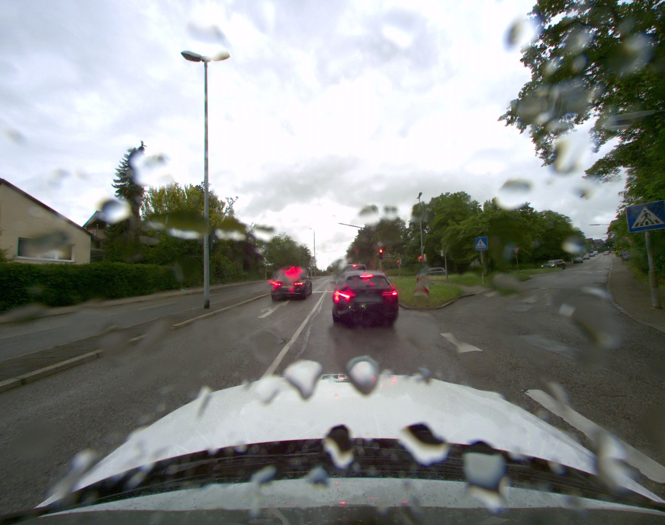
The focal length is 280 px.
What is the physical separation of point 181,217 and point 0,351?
76.8 feet

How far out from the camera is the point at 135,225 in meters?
28.7

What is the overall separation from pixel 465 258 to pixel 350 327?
16973mm

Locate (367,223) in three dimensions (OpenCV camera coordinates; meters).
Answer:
(9.12, -9.96, 72.11)

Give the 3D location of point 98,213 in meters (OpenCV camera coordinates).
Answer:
(-30.34, -6.22, 37.76)

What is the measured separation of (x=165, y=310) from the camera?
468 inches

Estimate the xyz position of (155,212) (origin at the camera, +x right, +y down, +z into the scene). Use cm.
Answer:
(-1707, -473, 2784)

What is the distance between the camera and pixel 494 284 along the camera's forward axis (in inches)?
686

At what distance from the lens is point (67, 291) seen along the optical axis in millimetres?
15150

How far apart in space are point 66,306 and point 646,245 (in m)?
27.4

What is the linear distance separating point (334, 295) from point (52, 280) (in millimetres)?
15640

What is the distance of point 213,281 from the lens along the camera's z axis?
1273 inches

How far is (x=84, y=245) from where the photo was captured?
81.1 ft

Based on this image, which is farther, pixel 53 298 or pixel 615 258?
pixel 53 298

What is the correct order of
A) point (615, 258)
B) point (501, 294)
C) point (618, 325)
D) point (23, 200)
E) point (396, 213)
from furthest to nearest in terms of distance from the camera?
point (396, 213)
point (23, 200)
point (501, 294)
point (615, 258)
point (618, 325)

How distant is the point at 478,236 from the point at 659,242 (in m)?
9.81

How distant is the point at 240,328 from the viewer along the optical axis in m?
7.68

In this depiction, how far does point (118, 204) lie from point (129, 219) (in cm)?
213

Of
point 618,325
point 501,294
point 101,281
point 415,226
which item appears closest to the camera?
point 618,325

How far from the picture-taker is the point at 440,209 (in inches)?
1865

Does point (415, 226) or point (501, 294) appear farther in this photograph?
point (415, 226)

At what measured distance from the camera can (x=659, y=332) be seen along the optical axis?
18.4ft
